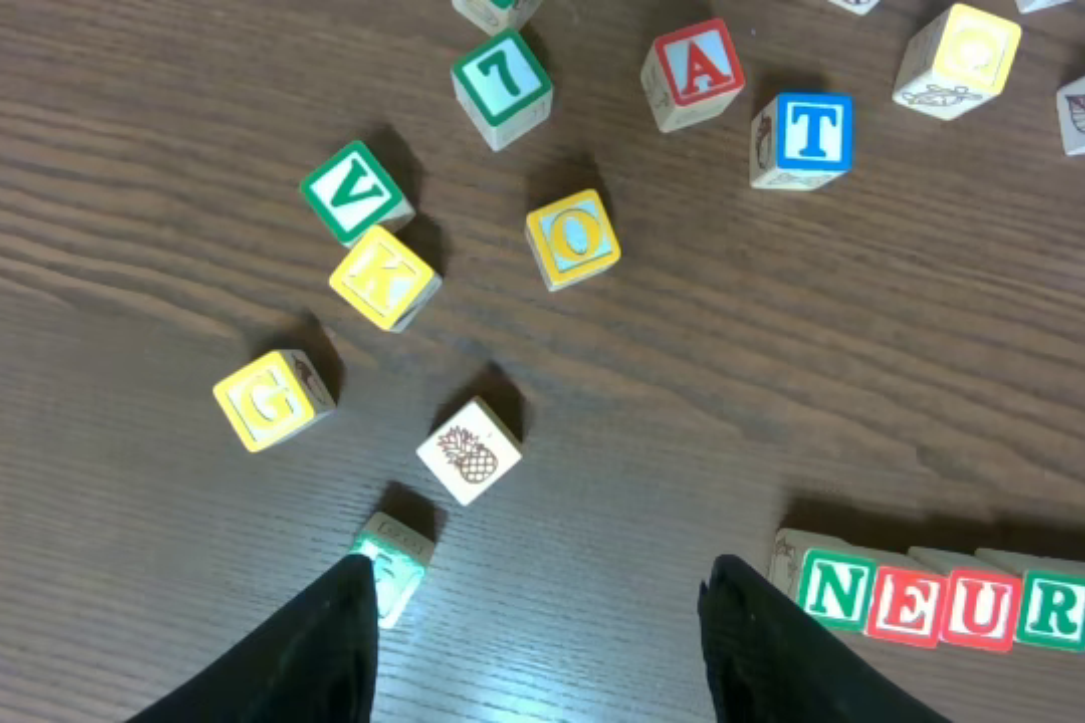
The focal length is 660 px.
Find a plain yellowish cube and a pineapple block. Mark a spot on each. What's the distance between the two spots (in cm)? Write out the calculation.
Plain yellowish cube: pixel (384, 280), depth ≈ 25.0 cm
Pineapple block: pixel (471, 452), depth ≈ 25.2 cm
Gap in the image plane ≈ 7.4 cm
Depth gap = 25.2 − 25.0 = 0.2 cm
Total distance = √(gap in the image plane² + depth gap²) = √(7.4² + 0.2²) = 7.4 cm
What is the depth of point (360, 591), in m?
0.086
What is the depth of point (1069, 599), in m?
0.260
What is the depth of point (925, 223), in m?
0.286
